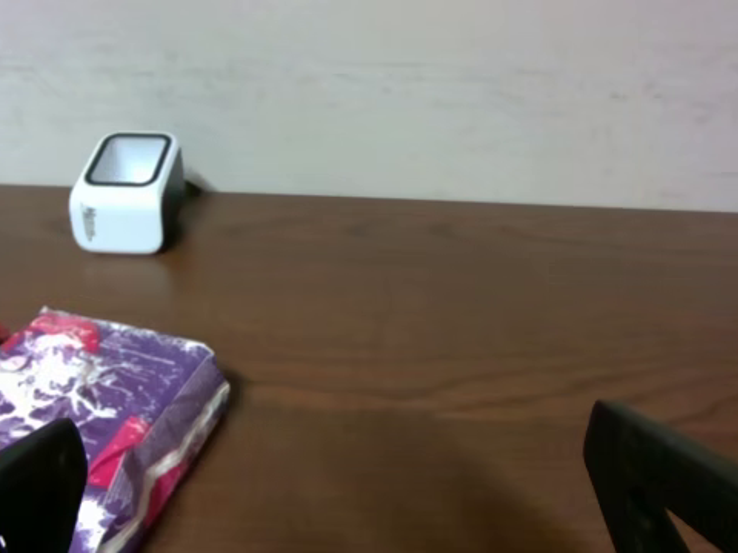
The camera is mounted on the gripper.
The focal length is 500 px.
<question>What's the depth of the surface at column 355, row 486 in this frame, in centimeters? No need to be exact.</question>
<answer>Approximately 28 cm.</answer>
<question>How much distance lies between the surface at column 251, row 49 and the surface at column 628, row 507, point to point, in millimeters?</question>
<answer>That's roughly 546 mm.</answer>
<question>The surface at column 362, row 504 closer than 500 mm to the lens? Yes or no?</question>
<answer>yes</answer>
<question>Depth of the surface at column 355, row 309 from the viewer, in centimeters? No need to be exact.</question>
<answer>Somewhere near 42 cm.</answer>
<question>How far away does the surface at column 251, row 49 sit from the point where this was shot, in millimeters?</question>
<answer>I'd estimate 523 mm.</answer>
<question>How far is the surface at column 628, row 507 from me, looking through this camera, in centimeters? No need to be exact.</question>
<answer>Approximately 9 cm.</answer>
